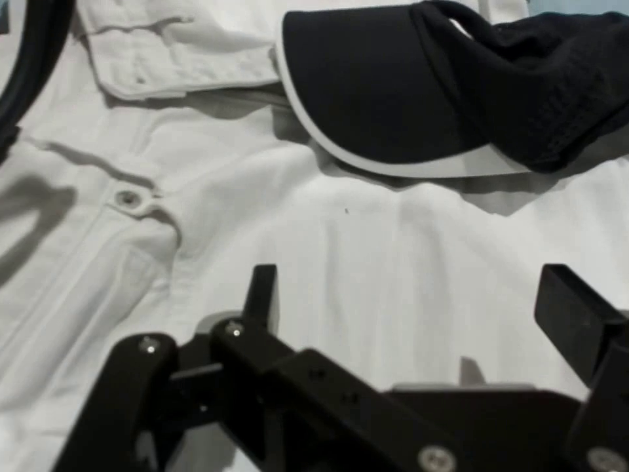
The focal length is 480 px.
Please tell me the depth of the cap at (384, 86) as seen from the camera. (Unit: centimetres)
25.1 cm
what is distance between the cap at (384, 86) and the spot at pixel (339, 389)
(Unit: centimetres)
19.7 cm
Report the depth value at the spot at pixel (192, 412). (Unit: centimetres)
11.4 cm
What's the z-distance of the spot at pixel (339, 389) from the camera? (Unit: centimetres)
8.8 cm
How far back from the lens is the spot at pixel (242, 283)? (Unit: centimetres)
20.2 cm
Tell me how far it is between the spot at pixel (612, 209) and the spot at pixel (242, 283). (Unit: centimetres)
19.7 cm
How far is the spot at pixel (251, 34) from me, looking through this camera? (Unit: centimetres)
30.1 cm
